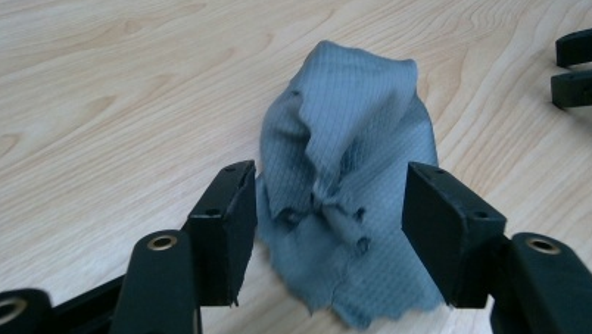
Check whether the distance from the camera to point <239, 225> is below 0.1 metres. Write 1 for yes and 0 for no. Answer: 1
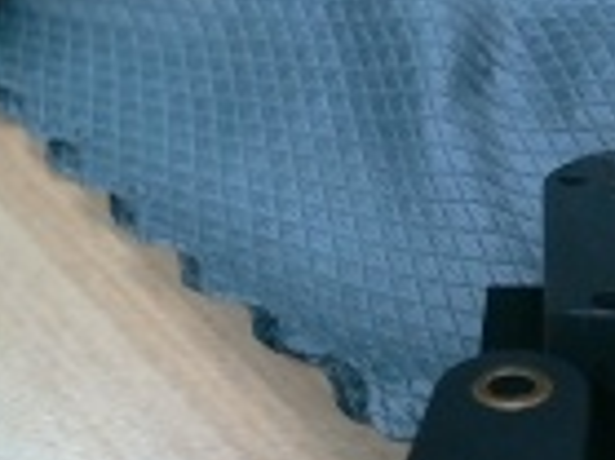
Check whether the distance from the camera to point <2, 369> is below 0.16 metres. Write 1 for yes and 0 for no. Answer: 1
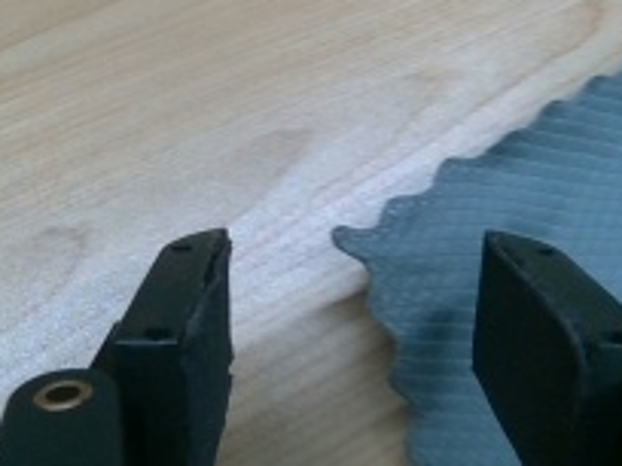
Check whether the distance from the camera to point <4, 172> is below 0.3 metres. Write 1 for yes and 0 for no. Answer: 1
